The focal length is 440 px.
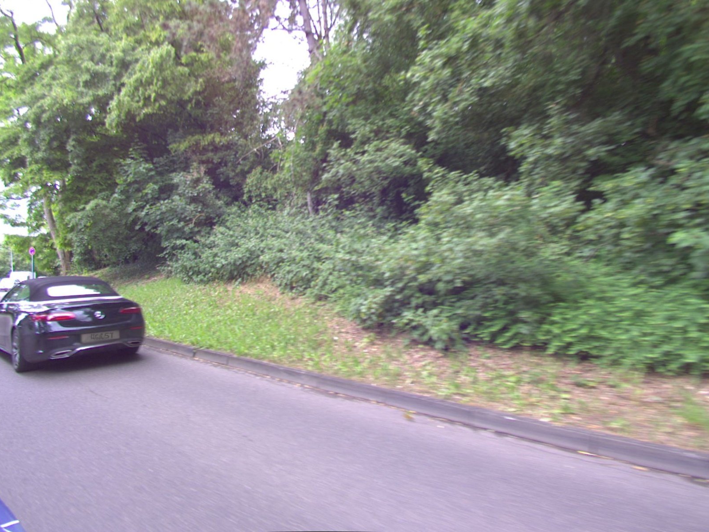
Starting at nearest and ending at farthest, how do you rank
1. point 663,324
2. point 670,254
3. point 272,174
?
1. point 663,324
2. point 670,254
3. point 272,174

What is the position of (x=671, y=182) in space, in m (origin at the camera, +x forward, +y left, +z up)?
(5.24, -3.55, 0.91)

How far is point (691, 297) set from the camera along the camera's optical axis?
15.8 feet

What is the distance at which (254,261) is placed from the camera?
12.0m

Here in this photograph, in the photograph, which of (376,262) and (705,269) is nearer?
(705,269)

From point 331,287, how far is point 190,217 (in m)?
7.53

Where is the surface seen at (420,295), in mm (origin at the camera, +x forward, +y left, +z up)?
(6436, -933, -406)

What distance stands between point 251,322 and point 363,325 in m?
2.33

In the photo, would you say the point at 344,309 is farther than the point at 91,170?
No

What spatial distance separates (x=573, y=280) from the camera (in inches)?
224

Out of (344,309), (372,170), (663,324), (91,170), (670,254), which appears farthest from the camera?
(91,170)

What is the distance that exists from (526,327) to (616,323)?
3.05 feet

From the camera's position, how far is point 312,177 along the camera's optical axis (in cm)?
1206

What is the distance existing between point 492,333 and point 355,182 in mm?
6454

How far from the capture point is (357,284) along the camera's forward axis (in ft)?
26.0

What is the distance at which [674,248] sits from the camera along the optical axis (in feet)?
16.9

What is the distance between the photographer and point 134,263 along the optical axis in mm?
22299

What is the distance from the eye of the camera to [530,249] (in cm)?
557

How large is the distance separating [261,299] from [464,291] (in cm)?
485

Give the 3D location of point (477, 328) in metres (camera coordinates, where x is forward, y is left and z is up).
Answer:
(5.86, -1.58, -0.79)

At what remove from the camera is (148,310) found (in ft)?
21.4

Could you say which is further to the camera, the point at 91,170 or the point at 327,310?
the point at 91,170

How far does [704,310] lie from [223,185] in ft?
52.6
